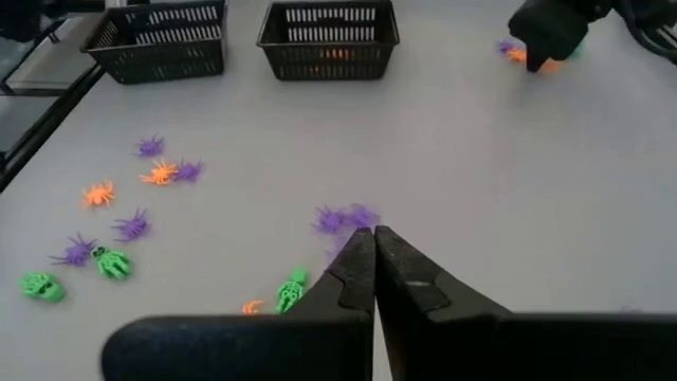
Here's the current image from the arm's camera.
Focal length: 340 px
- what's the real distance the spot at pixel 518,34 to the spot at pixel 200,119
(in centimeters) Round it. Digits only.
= 34
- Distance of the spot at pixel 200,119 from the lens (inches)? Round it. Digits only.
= 15
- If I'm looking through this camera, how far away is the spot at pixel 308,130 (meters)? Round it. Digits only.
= 0.36
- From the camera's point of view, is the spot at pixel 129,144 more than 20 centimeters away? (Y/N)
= Y.
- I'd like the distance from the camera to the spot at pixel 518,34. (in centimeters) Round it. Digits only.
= 34
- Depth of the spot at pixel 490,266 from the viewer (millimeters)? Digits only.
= 260
